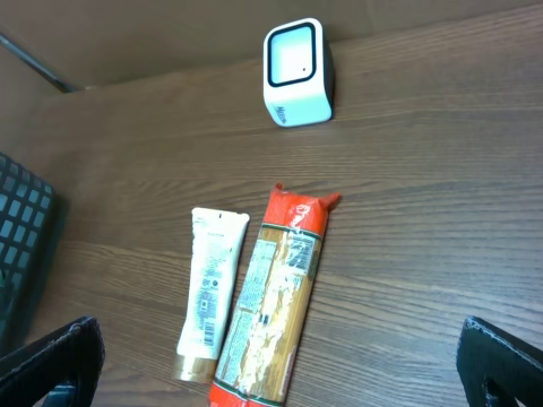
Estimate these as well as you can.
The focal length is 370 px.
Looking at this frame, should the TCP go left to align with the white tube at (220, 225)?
Yep.

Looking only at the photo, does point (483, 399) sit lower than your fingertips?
Yep.

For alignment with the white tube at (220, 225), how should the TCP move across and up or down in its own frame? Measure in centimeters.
7.7 centimeters left, 15.1 centimeters down.

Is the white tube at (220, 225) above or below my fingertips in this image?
Above.

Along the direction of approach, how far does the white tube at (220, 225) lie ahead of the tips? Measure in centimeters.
Approximately 34.2 centimeters.

